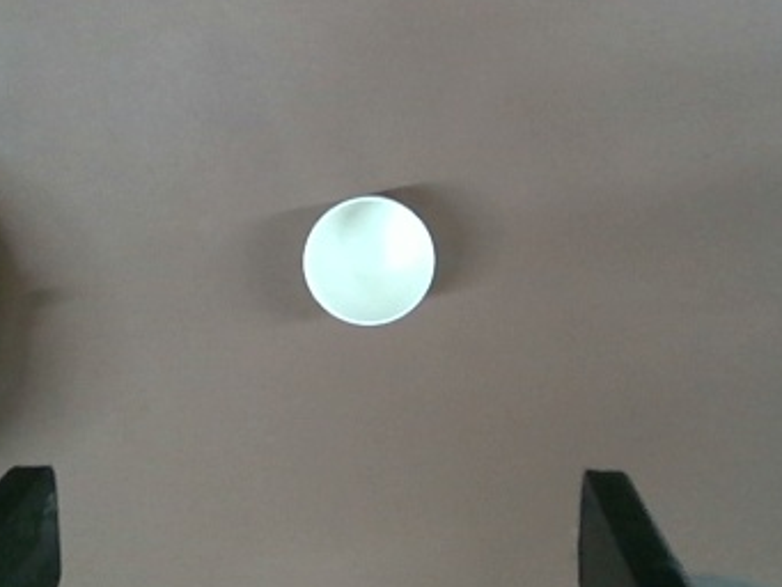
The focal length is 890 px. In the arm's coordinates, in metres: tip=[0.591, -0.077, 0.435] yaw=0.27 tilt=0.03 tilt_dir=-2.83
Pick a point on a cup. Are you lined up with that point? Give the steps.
Cup: at (370, 251)
Spot straight below the gripper: (377, 225)
Offset right in the picture ≈ -0.006 m
Offset up in the picture ≈ -0.018 m
Picture right, in the arm's axes = (cos(yaw), sin(yaw)) = (cos(0.27), sin(0.27)) = (0.964, 0.267)
Picture up, in the arm's axes = (-sin(yaw), cos(yaw)) = (-0.267, 0.964)
Move = offset right × picture right + offset up × picture up = -0.006 × (0.964, 0.267) + (-0.018) × (-0.267, 0.964) = (-0.001, -0.019) m
Target = tip + move = (0.591, -0.077) + (-0.001, -0.019) = (0.590, -0.096) m
Distance to move = √((-0.001)² + (-0.019)²) = 0.019 m
Lined up (within 0.02 m)? 0.019 < 0.02, so yes
